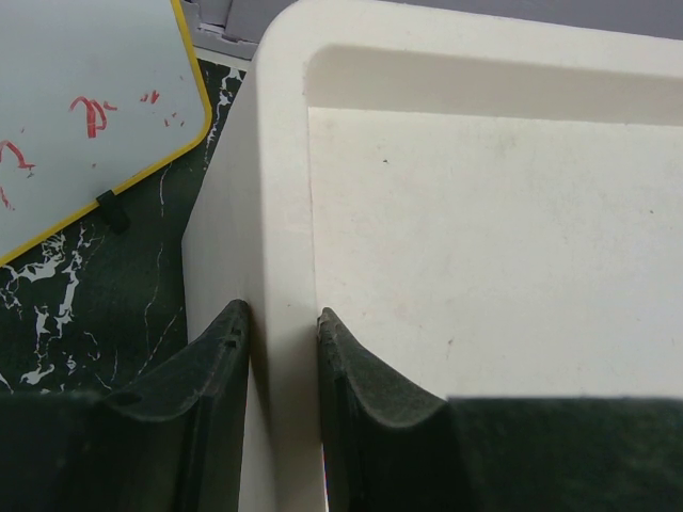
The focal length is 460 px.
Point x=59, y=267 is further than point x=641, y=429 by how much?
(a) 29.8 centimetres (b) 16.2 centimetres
a
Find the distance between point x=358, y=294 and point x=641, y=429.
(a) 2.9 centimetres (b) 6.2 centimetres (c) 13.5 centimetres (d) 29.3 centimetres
c
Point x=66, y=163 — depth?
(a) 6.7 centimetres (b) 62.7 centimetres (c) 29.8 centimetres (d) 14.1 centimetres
c
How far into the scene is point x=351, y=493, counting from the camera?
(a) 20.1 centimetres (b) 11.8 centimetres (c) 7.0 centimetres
c
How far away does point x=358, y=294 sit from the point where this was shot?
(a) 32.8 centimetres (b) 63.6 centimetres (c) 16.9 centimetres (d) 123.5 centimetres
c
